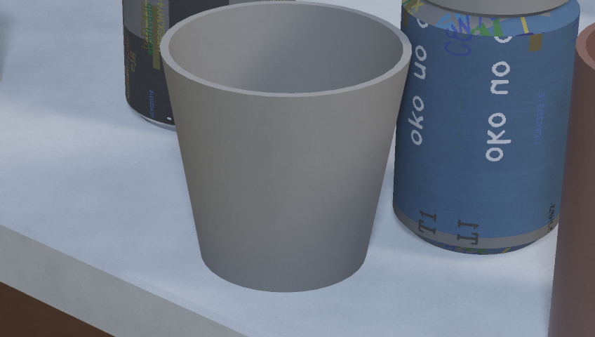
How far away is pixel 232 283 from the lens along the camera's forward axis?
593 mm

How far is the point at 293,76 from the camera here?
0.624 m

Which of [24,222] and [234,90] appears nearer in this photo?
[234,90]

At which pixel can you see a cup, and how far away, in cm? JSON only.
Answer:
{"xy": [285, 152], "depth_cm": 55.3}

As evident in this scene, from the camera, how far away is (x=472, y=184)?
0.595 metres

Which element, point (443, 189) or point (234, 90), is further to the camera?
point (443, 189)

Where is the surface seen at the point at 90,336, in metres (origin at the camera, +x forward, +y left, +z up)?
(1.729, 0.216, -0.175)

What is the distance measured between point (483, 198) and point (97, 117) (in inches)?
7.77

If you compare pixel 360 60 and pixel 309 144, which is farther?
pixel 360 60

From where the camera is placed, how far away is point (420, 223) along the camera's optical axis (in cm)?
61.3

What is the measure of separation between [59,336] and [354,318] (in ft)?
3.908

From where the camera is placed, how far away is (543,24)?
57.4 cm

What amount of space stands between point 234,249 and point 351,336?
5.3 cm

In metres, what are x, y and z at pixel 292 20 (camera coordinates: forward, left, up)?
(0.617, 0.002, 0.055)

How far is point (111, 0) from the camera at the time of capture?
2.769ft

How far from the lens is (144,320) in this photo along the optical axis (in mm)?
599

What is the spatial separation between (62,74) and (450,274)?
241 mm

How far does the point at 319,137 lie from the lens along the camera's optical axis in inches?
21.71
